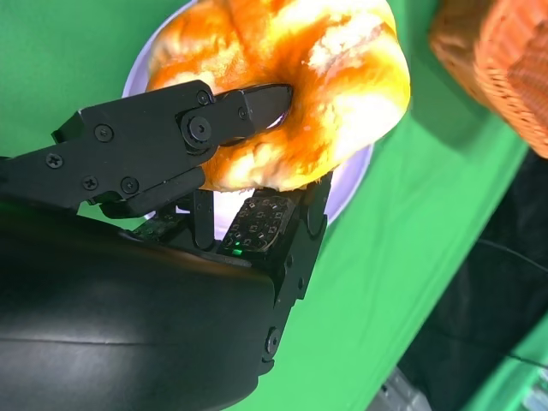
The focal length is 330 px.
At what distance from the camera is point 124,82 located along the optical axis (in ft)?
0.660

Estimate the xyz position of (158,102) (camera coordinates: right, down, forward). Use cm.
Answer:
(-2.6, -2.3, 7.3)

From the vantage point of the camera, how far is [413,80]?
1.000 feet

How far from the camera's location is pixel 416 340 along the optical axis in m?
0.747

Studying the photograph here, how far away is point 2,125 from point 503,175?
515 millimetres

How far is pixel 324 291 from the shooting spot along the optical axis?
1.167 feet

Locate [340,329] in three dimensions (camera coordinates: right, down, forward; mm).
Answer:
(73, 148, 394)

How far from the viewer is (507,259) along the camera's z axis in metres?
0.668

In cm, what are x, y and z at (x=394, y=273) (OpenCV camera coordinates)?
(14.0, 8.3, 40.1)

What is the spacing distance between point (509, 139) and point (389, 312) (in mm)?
263

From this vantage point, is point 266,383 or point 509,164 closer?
point 266,383

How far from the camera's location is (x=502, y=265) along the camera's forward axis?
67.3 cm

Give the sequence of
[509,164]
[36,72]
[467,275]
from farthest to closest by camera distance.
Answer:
1. [467,275]
2. [509,164]
3. [36,72]

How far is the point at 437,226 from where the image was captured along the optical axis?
1.333ft

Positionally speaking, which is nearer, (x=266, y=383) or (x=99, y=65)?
(x=99, y=65)

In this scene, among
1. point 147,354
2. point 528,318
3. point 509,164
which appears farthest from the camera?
point 528,318

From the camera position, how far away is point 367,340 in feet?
1.409

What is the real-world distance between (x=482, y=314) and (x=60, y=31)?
2.597 feet

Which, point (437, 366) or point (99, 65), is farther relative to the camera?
point (437, 366)

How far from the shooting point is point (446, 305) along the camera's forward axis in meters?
0.727

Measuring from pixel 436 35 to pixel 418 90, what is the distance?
0.155 ft

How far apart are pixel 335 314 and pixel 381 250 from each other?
0.296ft

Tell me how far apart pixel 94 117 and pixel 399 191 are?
0.329 m
